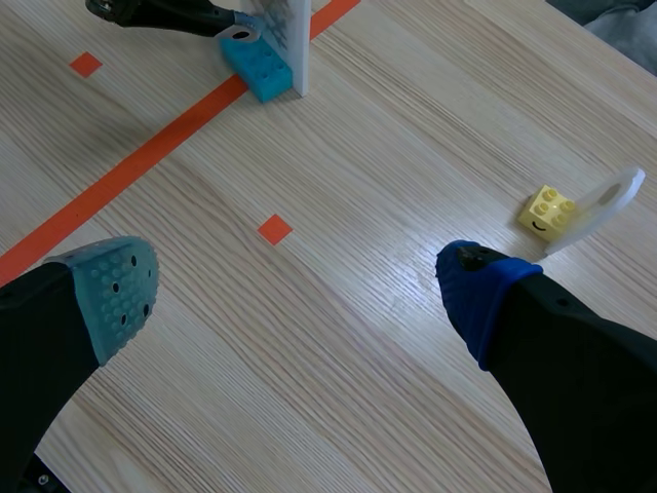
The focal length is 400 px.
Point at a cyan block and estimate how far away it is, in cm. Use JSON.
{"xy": [257, 62], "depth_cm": 33.7}
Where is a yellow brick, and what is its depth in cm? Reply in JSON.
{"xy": [546, 215], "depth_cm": 33.5}
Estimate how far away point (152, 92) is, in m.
0.34
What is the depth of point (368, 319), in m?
0.30
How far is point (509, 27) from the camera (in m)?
0.42
